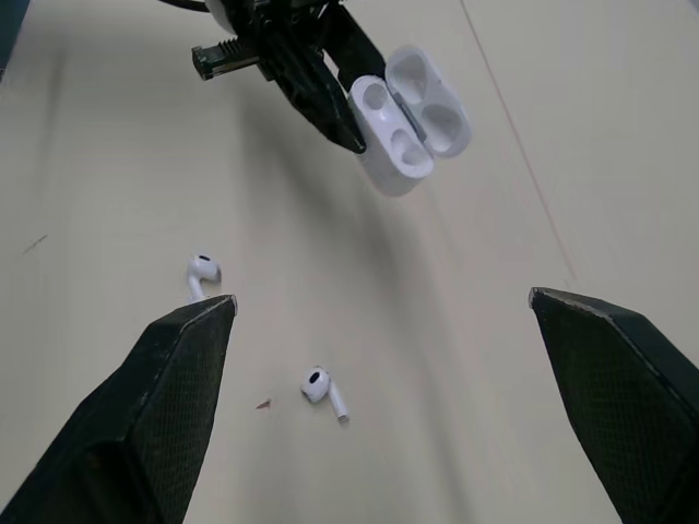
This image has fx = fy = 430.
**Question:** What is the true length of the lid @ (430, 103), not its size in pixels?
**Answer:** 5.8 centimeters.

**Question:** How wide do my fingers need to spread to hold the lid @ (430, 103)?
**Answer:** 2.4 centimeters.

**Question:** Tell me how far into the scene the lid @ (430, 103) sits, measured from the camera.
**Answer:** 20.7 centimeters.

